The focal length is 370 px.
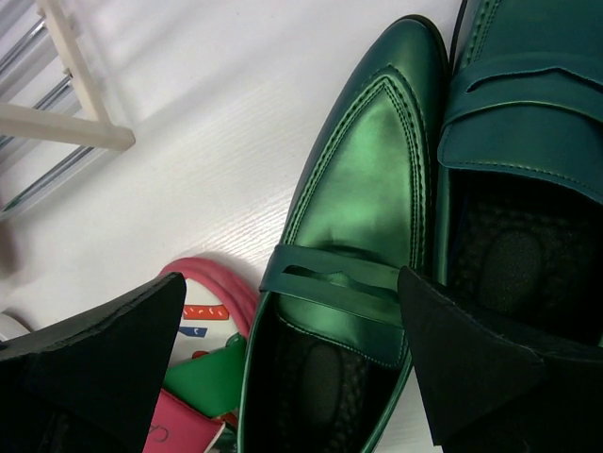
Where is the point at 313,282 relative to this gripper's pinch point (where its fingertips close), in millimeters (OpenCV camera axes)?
(11, 10, 56)

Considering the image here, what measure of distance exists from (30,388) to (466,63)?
204 mm

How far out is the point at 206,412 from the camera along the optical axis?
9.84 inches

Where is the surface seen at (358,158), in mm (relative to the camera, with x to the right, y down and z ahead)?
(31, -40, 208)

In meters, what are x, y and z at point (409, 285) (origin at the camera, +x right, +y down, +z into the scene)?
(0.038, 0.020, 0.134)

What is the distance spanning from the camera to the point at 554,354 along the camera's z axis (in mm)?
63

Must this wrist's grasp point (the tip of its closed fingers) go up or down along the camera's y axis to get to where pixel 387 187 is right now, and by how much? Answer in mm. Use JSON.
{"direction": "up", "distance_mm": 42}

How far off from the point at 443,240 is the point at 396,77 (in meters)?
0.089

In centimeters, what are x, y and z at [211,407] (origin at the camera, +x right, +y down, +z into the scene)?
(-6.2, 12.1, 25.1)

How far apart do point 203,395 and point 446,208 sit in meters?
0.197

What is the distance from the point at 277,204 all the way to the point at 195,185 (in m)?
0.076

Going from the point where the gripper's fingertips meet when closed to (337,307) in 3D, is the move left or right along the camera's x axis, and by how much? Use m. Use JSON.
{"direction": "right", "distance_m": 0.023}

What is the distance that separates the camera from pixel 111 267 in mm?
348

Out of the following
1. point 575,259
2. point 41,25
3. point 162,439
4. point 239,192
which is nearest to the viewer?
point 575,259

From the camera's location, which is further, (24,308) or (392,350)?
(24,308)

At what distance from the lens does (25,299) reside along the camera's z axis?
392mm

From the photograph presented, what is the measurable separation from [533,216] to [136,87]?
31.7 cm

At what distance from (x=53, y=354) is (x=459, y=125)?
0.169m

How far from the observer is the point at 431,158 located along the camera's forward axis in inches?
7.79

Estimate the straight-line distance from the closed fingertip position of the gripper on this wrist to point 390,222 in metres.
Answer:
0.079

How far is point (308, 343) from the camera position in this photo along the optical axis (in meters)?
0.252

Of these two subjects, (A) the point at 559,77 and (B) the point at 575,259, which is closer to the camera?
(A) the point at 559,77

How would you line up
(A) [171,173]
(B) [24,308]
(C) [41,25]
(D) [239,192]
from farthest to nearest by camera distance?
(B) [24,308] → (C) [41,25] → (A) [171,173] → (D) [239,192]

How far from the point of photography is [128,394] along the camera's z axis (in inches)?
3.97

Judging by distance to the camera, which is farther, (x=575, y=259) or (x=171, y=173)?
(x=171, y=173)

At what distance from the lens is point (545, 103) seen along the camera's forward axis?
148 mm

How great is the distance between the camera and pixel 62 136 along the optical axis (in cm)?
27.0
